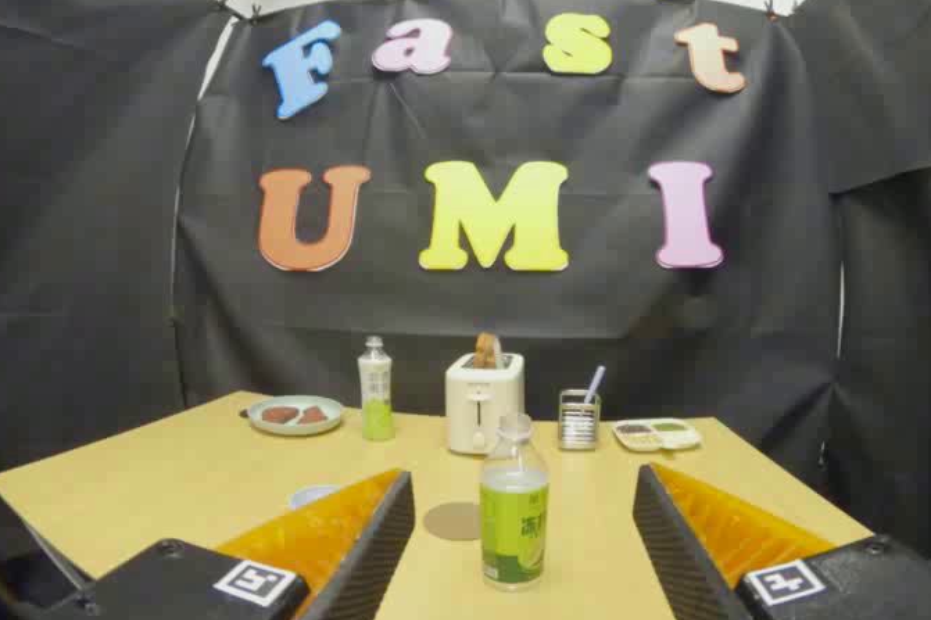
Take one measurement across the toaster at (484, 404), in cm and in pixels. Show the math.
Physical span ≈ 12.8 cm
Edges: (446, 404), (523, 404)
Span in pixels = 523 - 446 = 77 px
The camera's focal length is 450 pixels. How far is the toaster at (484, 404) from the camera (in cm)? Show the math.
Distance from the camera = focal length · physical span / span in pixels = 450 · 12.8 / 77 = 74.8 cm
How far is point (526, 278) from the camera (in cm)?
100.7
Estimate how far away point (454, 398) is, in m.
0.706
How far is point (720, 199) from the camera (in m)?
1.001
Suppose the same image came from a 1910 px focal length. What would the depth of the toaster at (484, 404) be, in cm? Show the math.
Distance from the camera = focal length · physical span / span in pixels = 1910 · 12.8 / 77 = 317.5 cm
